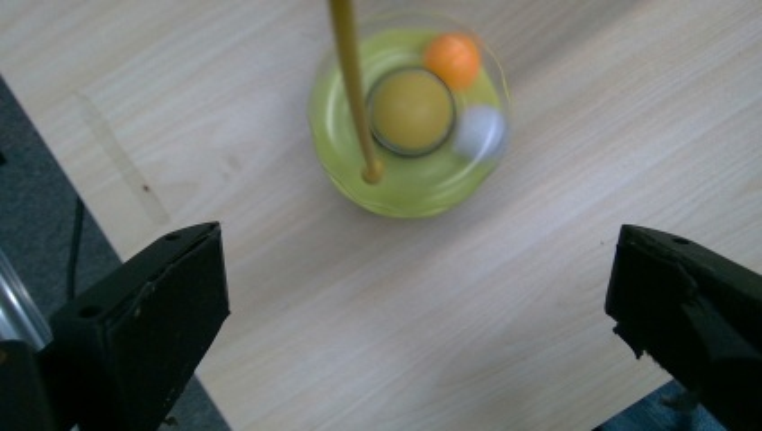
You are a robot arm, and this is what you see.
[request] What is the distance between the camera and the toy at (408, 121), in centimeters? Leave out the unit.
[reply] 15.4
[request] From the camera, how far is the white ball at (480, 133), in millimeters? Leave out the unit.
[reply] 163
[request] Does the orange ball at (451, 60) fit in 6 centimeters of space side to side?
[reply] yep
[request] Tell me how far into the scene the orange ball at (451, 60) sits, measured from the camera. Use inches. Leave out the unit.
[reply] 6.0
